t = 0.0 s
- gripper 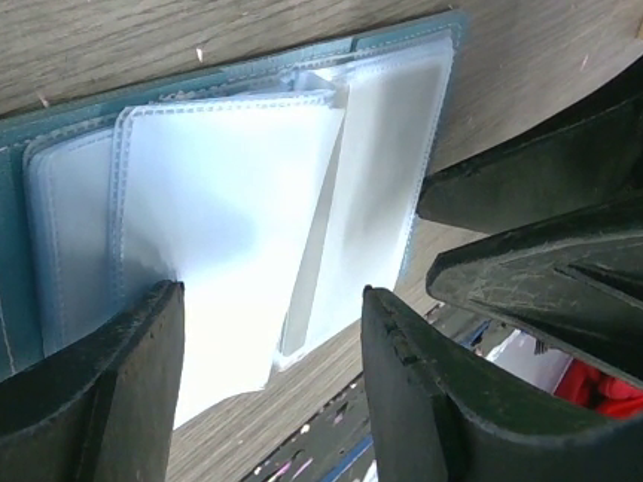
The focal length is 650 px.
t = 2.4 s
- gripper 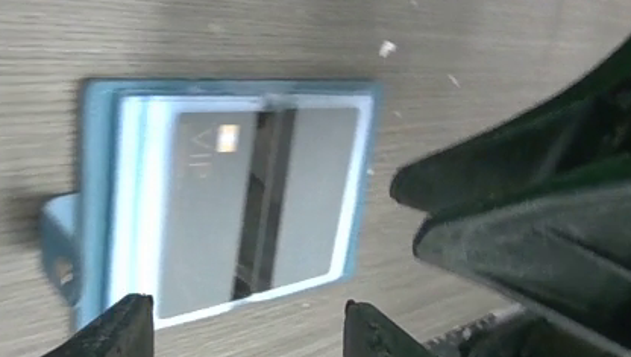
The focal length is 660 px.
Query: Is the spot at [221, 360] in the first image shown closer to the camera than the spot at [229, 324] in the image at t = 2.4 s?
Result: Yes
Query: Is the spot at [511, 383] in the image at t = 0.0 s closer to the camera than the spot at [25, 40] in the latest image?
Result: Yes
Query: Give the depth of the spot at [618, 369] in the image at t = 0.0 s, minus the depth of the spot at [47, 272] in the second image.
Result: -31 millimeters
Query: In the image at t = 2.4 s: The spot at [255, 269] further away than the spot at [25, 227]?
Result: Yes
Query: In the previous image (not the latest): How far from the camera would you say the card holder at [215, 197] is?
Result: 140 millimeters
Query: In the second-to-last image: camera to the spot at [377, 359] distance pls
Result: 122 millimeters
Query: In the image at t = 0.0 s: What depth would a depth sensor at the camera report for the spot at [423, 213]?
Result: 225 millimeters
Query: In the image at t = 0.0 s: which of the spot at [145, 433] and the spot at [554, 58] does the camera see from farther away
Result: The spot at [554, 58]
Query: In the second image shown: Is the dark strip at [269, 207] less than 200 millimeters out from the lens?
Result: No
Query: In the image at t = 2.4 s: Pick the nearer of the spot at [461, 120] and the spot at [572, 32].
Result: The spot at [461, 120]
